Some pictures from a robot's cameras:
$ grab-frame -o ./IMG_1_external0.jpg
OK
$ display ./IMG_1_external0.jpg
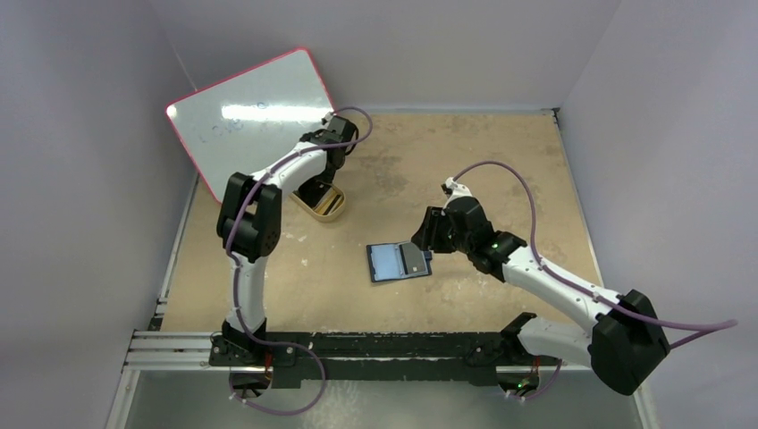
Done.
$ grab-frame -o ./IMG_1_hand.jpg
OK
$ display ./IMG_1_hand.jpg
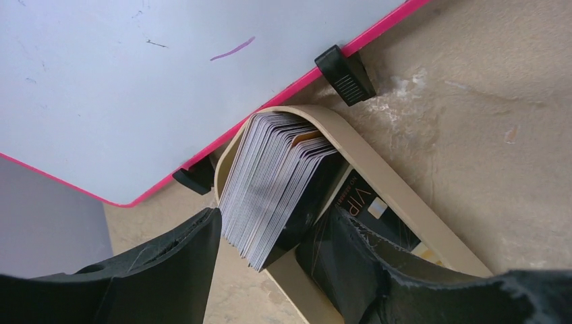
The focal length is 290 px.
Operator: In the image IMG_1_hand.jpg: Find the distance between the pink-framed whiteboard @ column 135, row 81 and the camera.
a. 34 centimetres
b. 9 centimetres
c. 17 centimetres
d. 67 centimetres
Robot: c. 17 centimetres
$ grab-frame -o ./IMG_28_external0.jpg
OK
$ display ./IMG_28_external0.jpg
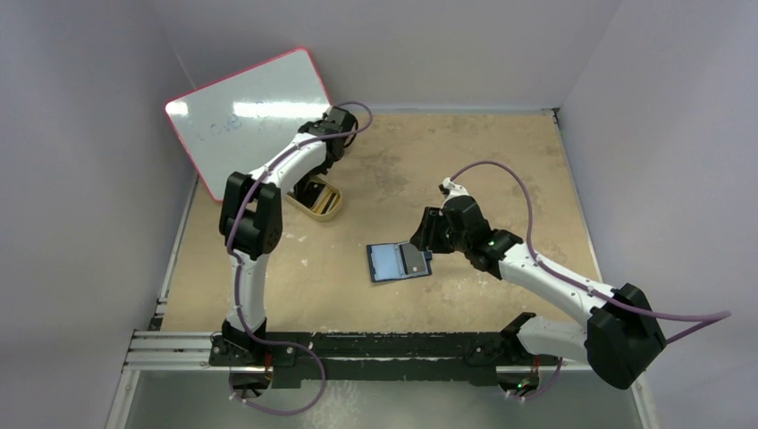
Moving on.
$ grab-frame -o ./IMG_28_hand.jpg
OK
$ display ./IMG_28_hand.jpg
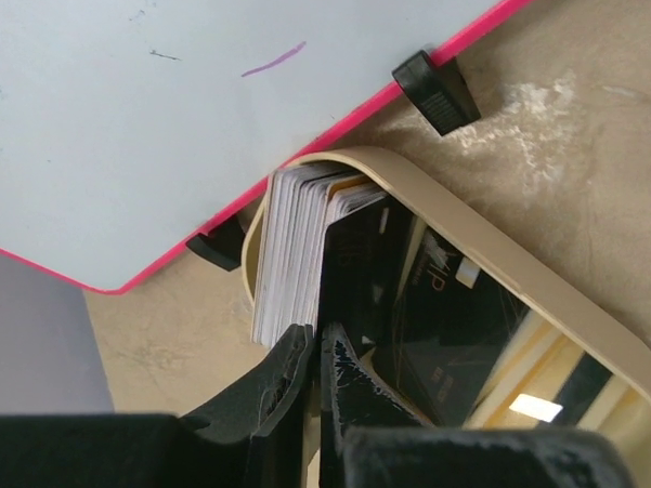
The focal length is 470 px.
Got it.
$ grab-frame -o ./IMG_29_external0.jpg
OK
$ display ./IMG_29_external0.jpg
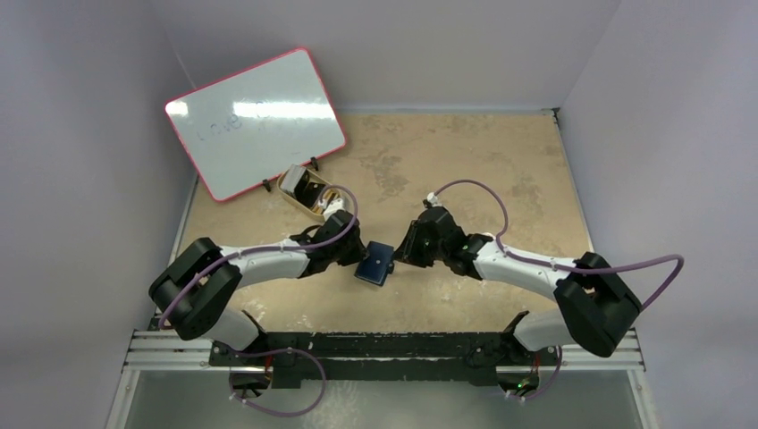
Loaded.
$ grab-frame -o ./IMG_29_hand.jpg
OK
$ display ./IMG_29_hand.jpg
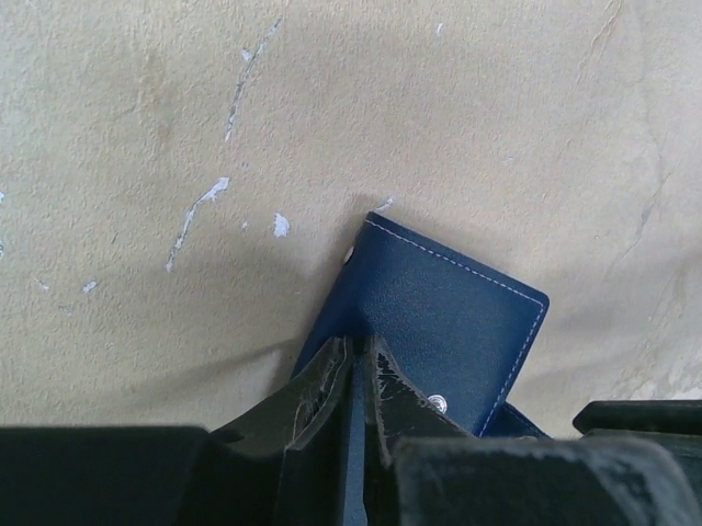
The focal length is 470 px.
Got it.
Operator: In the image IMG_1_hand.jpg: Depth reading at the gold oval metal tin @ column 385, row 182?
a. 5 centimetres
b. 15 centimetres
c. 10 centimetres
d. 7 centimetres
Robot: b. 15 centimetres
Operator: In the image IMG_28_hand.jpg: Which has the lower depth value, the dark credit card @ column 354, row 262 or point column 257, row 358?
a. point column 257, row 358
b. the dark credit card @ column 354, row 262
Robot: b. the dark credit card @ column 354, row 262
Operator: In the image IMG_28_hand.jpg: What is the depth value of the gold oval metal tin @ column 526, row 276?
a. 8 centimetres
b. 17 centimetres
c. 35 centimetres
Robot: b. 17 centimetres
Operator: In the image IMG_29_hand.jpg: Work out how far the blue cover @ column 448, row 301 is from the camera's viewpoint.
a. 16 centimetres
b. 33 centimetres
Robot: a. 16 centimetres
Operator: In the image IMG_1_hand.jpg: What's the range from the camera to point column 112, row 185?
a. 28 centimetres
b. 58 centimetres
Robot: a. 28 centimetres
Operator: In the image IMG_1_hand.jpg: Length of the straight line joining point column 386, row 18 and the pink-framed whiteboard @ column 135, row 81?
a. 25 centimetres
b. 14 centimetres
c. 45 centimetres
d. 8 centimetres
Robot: b. 14 centimetres
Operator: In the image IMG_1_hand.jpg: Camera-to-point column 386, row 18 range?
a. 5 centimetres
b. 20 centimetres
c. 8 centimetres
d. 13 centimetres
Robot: d. 13 centimetres
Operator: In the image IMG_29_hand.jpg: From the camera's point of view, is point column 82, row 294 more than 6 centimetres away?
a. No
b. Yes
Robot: b. Yes
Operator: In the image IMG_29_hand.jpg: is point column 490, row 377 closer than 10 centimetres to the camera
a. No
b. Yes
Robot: a. No
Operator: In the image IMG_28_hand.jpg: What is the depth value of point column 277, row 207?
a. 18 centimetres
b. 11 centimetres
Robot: a. 18 centimetres
